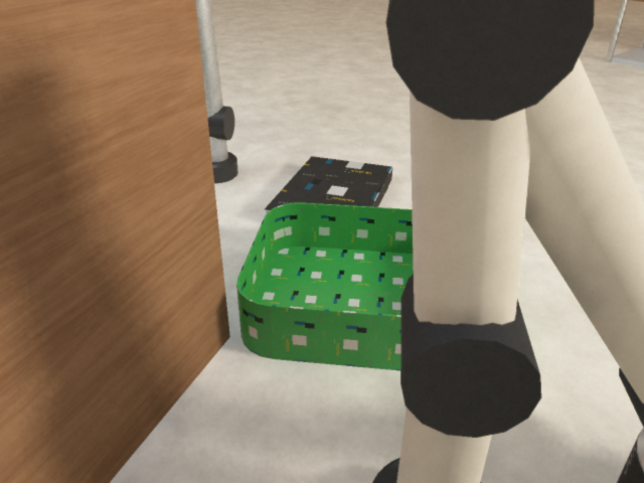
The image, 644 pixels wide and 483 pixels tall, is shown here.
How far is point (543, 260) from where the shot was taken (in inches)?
29.03

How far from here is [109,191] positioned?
37.4cm

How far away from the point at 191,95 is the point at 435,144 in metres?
0.271

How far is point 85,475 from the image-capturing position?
41.1 centimetres

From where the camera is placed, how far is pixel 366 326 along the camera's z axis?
1.741ft

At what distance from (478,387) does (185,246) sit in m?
0.292

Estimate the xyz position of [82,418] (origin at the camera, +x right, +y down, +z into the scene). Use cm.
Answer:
(-17.6, 12.9, 39.5)

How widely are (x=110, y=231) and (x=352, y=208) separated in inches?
15.26

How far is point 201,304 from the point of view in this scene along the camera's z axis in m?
0.524

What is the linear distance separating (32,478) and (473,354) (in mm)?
302

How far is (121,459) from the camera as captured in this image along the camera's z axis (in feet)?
1.480

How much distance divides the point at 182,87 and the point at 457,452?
1.082 feet

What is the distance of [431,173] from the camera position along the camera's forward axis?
0.793 feet

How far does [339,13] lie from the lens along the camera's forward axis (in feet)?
8.510

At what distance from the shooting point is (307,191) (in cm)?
85.3

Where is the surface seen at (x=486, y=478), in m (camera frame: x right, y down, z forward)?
(0.136, 0.196, 0.450)

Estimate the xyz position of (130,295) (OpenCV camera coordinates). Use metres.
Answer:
(-0.149, 0.042, 0.419)

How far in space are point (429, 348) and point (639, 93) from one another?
4.848 feet
